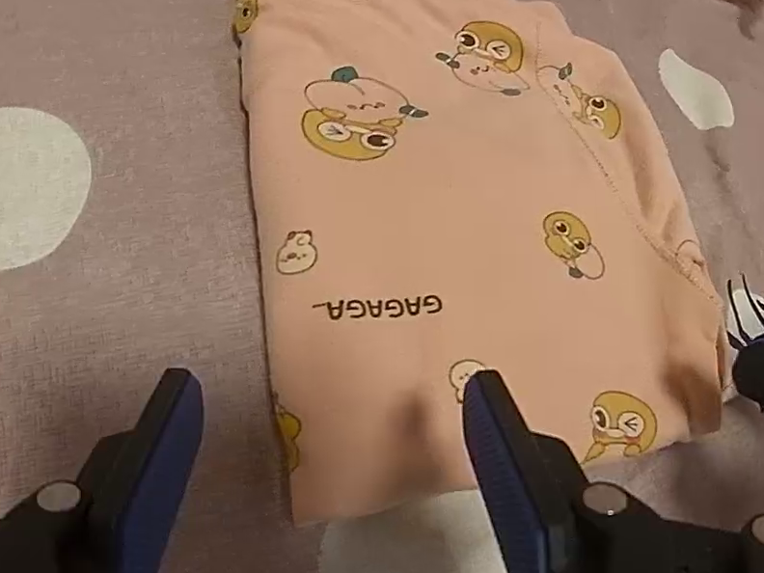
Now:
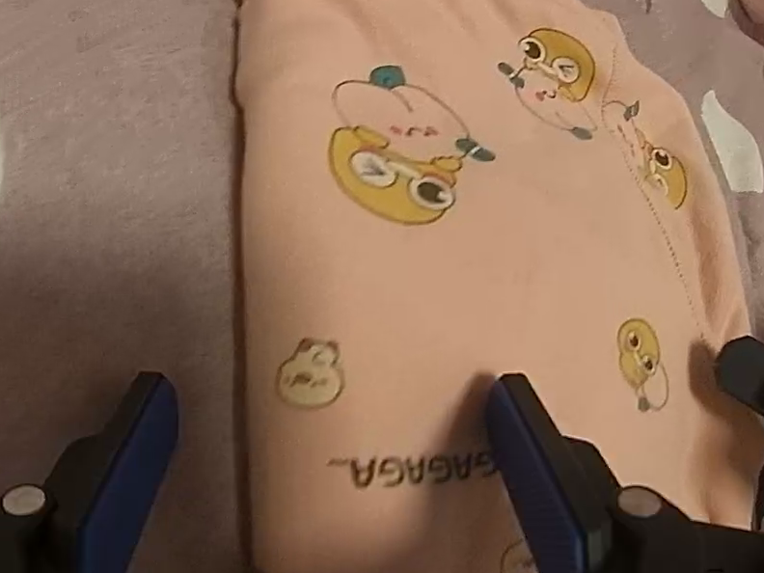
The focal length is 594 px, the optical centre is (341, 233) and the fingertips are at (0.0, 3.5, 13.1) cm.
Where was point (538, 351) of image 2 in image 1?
[469, 235]
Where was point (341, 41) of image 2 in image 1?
[307, 56]
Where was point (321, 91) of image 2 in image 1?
[295, 89]
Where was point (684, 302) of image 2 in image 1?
[616, 203]
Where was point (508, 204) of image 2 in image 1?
[442, 143]
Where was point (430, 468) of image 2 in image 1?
[387, 307]
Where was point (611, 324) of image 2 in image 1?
[538, 217]
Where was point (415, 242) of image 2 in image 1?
[366, 170]
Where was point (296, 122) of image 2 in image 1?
[277, 109]
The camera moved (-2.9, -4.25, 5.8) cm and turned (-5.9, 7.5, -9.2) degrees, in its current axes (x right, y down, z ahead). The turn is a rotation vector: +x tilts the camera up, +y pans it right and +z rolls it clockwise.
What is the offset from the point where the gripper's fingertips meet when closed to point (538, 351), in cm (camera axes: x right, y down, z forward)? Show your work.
In image 1: (469, 235)
Lens distortion: small
With the camera's turn undone = (469, 235) rotated by (5.9, -7.5, 9.2) degrees = (393, 188)
Shift in y = 188 - 351 = -163 px
Pixels from centre = 188 - 233 = -45 px
Depth = (focal length · move down - pixels from centre · move ahead) / shift = (594 · (-4.25) - (-45) · 5.8) / (-163) = (-2524.5 - (-261)) / (-163) = -2263.5 / (-163) = 13.9 cm
Right of the camera ≈ 4.9 cm
Down from the camera ≈ 2.9 cm
From the fingertips = (right, down, depth) - fingertips = (4.9, 2.9, 13.9) - (0.0, 3.5, 13.1) = (4.9, -0.6, 0.8) cm
Between the fingers? maybe
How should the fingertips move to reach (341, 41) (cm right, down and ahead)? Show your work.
In image 1: (307, 56)
Lens distortion: small
With the camera's turn undone = (307, 56) rotated by (5.9, -7.5, 9.2) degrees = (261, -25)
Shift in x = 261 - 341 = -80 px
Pixels from centre = 261 - 341 = -80 px
Depth = (focal length · move right - pixels from centre · move ahead) / shift = (594 · (-2.9) - (-80) · 5.8) / (-80) = (-1722.6 - (-464)) / (-80) = -1258.6 / (-80) = 15.7 cm
Right of the camera ≈ 0.0 cm
Down from the camera ≈ -5.3 cm
From the fingertips = (right, down, depth) - fingertips = (0.0, -5.3, 15.7) - (0.0, 3.5, 13.1) = (0.0, -8.8, 2.6) cm
Between the fingers? no
